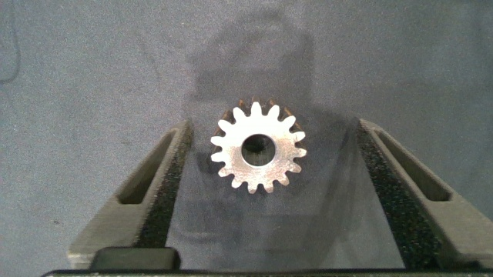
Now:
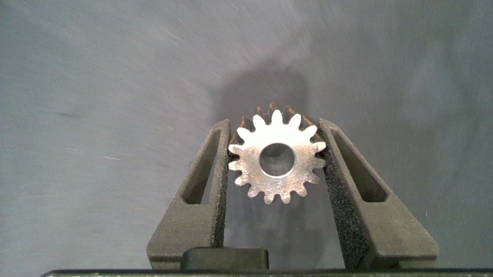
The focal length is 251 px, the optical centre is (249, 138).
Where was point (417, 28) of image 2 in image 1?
out of view
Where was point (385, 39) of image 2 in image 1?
out of view
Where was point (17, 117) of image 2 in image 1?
out of view
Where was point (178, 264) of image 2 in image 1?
on the gripper
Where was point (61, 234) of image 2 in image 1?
[10, 225]
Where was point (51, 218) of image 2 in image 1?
out of view
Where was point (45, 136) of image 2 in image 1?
out of view
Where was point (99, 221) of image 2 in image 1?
[57, 209]
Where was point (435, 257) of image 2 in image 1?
on the gripper
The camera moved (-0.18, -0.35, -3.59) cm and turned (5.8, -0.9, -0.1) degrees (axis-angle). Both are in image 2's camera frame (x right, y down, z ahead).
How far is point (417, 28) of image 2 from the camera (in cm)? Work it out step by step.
Same point in image 1: out of view, so can't triangulate
Estimated depth ~ 14.2 cm
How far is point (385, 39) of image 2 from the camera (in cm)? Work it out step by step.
Same point in image 1: out of view, so can't triangulate
Estimated depth ~ 14.3 cm
